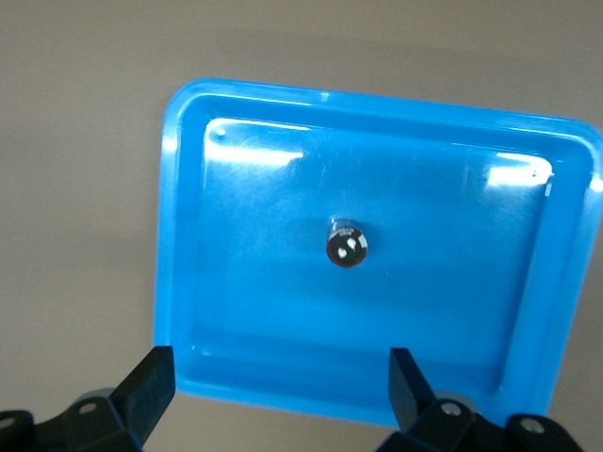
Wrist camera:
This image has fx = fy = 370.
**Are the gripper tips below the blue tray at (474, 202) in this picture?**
yes

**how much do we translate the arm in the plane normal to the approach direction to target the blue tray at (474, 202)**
15.0 cm to the right and 7.2 cm up

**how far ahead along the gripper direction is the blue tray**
14.3 cm

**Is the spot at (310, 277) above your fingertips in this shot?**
yes

